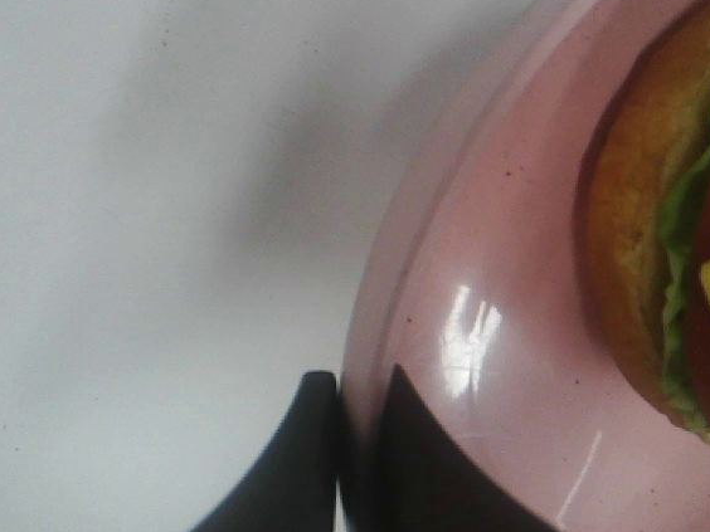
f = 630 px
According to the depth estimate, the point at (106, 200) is 17.9 cm from the camera.
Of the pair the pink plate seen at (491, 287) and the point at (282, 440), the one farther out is the pink plate seen at (491, 287).
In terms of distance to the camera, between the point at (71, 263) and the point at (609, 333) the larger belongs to the point at (71, 263).
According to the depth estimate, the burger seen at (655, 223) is 12.1 cm from the camera.
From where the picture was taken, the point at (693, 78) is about 12.1 cm away.
